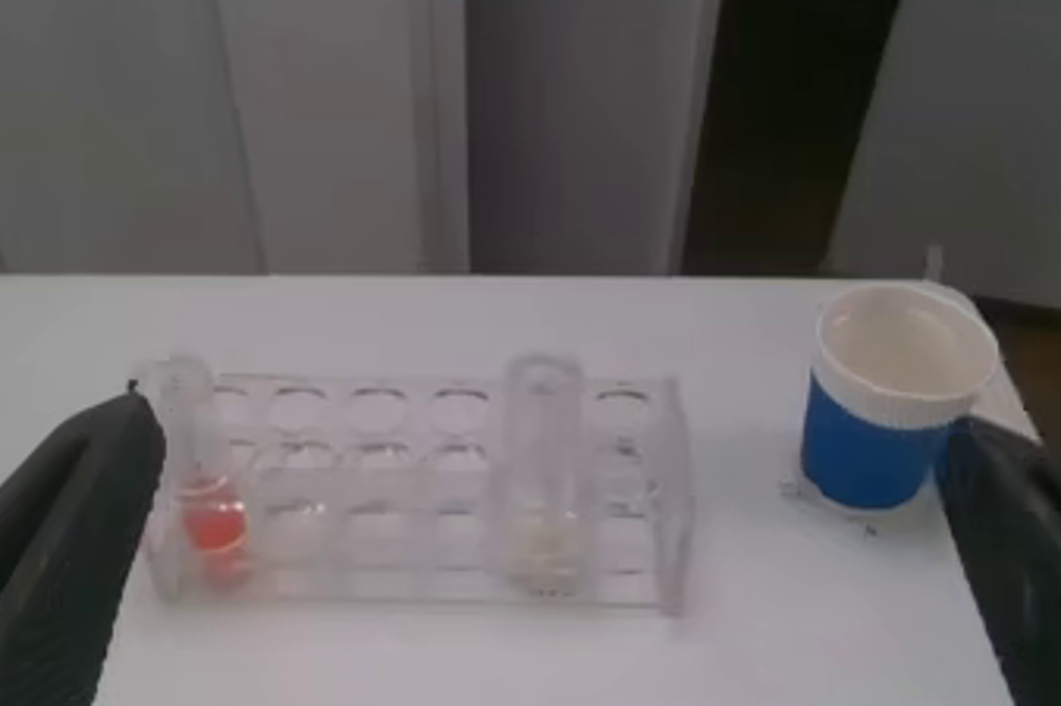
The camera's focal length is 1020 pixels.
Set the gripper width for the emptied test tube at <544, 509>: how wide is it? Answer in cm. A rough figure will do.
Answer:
Maybe 4 cm.
